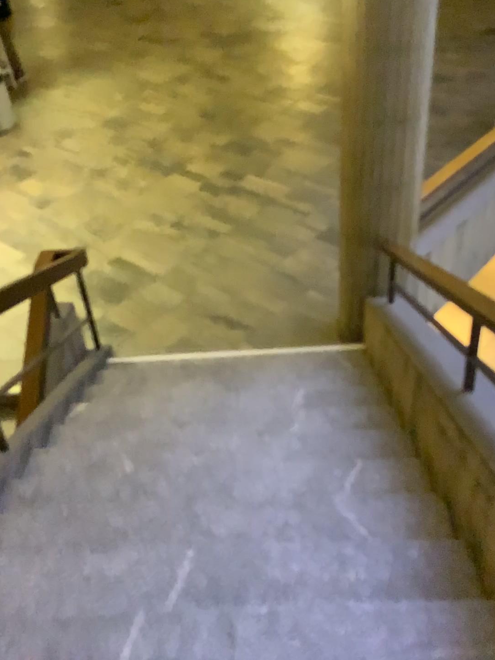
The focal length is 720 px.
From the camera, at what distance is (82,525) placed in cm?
293

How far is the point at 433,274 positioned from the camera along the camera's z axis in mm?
3158

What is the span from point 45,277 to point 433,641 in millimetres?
2605

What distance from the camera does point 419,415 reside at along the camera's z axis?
10.8 ft

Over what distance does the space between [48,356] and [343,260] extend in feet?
6.81

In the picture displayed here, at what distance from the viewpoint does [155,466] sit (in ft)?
11.3

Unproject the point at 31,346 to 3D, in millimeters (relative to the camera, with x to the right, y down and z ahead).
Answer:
(-1114, 84, 3712)

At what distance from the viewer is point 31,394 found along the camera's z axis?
3.83m

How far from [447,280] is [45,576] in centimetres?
195

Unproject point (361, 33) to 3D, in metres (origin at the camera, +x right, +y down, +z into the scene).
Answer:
(0.64, -1.67, 4.05)

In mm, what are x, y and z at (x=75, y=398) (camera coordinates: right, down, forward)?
(-1060, 418, 4461)

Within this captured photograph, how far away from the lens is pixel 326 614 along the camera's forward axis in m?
2.27

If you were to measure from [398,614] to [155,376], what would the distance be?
2937 mm

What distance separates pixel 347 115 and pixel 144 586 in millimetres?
3074

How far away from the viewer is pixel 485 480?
7.46 feet

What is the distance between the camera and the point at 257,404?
423 centimetres

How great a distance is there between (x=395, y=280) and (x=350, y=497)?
74.4 inches

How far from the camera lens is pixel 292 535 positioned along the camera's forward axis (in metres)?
2.76
